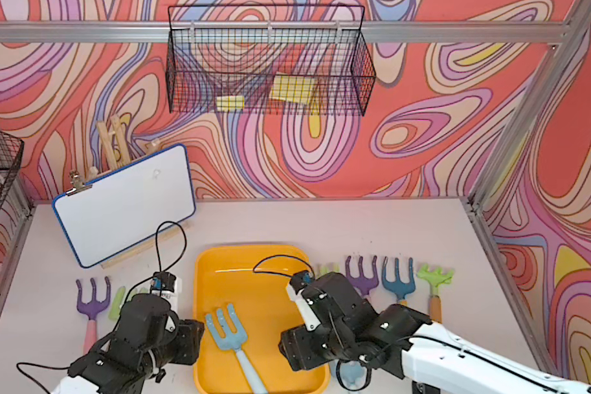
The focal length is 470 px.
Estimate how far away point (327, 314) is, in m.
0.649
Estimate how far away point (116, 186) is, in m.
0.934
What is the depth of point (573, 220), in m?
0.922
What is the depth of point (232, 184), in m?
1.231
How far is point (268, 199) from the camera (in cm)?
125.9
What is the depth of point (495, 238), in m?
1.205
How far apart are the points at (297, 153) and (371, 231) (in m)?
0.268
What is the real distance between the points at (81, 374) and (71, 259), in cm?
46.8
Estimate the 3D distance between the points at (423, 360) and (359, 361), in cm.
8.4
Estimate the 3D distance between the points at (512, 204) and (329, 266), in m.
0.478
